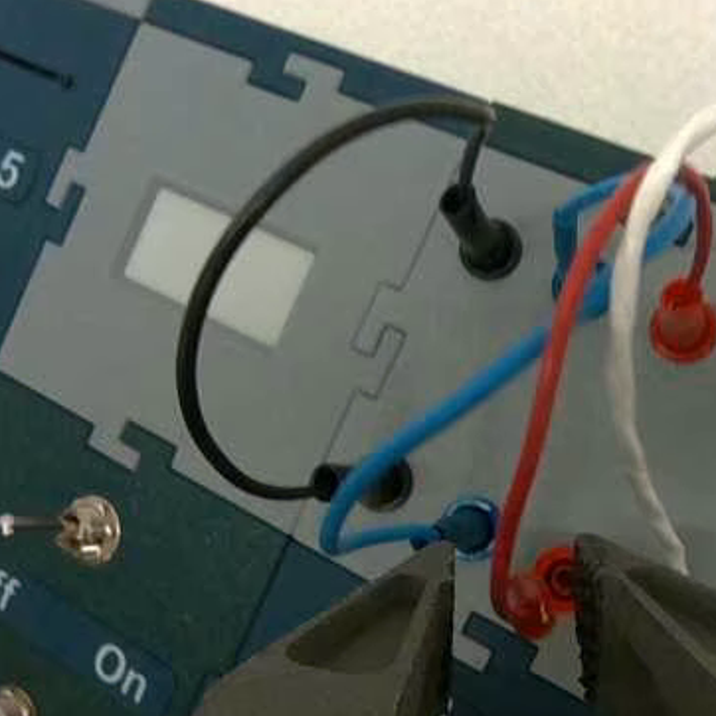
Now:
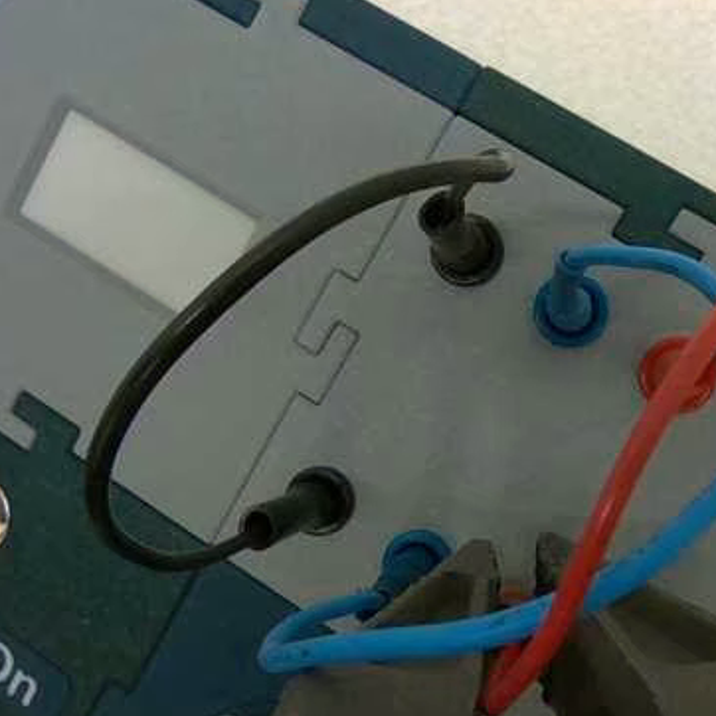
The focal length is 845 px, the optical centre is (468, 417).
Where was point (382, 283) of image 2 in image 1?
[422, 288]
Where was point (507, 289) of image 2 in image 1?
[527, 277]
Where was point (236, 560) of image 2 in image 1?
[315, 545]
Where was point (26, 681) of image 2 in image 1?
[137, 679]
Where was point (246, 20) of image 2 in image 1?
[296, 96]
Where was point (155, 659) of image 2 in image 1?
[248, 645]
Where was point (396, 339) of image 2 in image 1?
[438, 333]
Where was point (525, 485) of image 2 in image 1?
[561, 446]
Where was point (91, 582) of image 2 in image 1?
[191, 581]
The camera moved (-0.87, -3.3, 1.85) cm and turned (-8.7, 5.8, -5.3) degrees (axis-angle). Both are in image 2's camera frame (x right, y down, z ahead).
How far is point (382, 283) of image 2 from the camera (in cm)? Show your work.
Match in image 1: (422, 288)
Lens distortion: small
Without the rotation = (422, 288) rotated by (8.7, -5.8, 5.3) degrees = (351, 143)
Disparity in y = 143 - 283 = -140 px
Pixels from centre = 143 - 417 = -274 px
Depth = (focal length * move down - pixels from centre * move ahead) / disparity = (845 * (-3.3) - (-274) * 1.85) / (-140) = (-2788.5 - (-506.9)) / (-140) = -2281.6 / (-140) = 16.3 cm
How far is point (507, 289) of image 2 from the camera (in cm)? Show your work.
Match in image 1: (527, 277)
Lens distortion: small
Without the rotation = (527, 277) rotated by (8.7, -5.8, 5.3) degrees = (461, 144)
Disparity in y = 144 - 289 = -145 px
Pixels from centre = 144 - 417 = -273 px
Depth = (focal length * move down - pixels from centre * move ahead) / disparity = (845 * (-3.3) - (-273) * 1.85) / (-145) = (-2788.5 - (-505.05)) / (-145) = -2283.45 / (-145) = 15.7 cm
